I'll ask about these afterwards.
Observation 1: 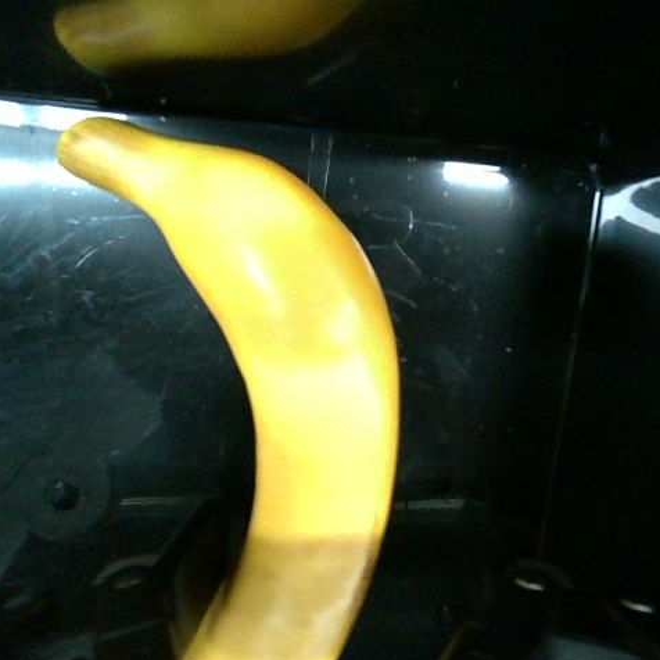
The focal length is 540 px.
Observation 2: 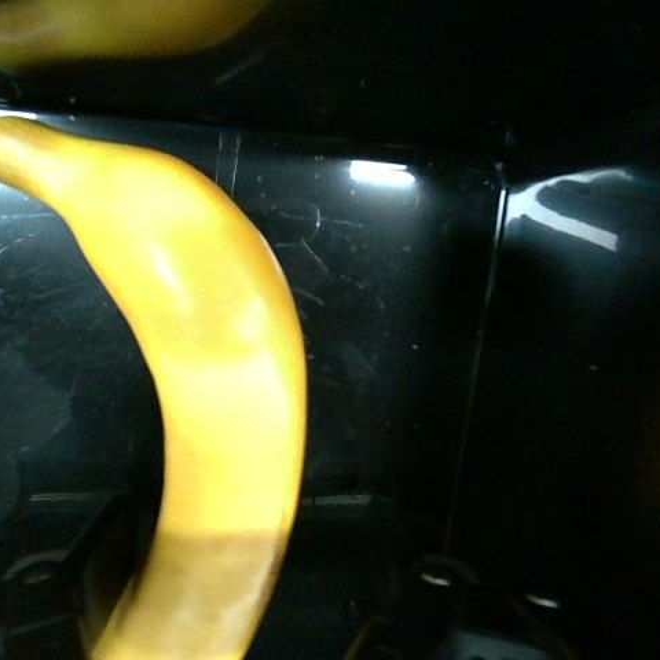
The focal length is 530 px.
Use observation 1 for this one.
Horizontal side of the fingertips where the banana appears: left
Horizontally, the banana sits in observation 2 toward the left.
